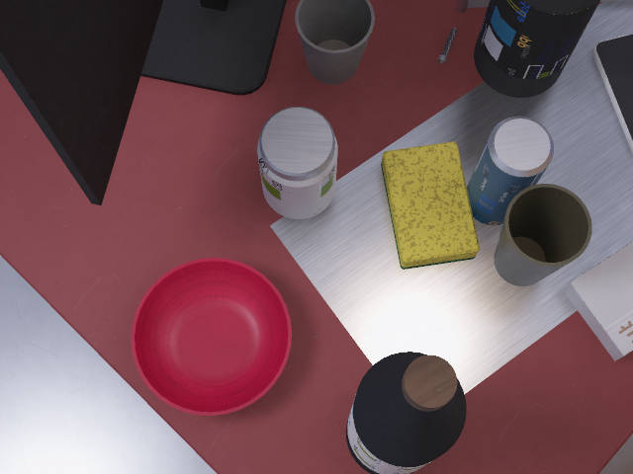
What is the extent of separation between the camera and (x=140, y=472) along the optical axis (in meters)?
1.423

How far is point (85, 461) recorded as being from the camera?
142.7 centimetres

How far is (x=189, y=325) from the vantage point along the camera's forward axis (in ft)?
2.772

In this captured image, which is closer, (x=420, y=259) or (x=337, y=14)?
(x=420, y=259)

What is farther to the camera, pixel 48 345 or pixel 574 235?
pixel 48 345

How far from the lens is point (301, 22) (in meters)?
0.863

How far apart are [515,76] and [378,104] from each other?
132mm

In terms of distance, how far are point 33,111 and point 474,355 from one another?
0.448 metres

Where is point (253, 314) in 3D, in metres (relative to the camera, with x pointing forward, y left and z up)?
(0.845, 0.056, -0.069)

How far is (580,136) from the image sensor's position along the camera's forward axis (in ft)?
2.968

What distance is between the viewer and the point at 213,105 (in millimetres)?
914

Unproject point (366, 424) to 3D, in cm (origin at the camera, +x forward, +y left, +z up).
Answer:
(62.9, -3.3, -12.5)

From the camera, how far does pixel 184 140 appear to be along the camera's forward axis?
90.2 centimetres

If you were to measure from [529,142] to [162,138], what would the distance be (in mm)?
350

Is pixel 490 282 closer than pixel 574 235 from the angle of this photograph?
No

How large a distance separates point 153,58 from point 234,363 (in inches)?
12.18

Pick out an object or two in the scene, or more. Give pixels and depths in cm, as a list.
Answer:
- bowl [211, 336]: 84.2 cm
- box [607, 300]: 82.9 cm

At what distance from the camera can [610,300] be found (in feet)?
2.719
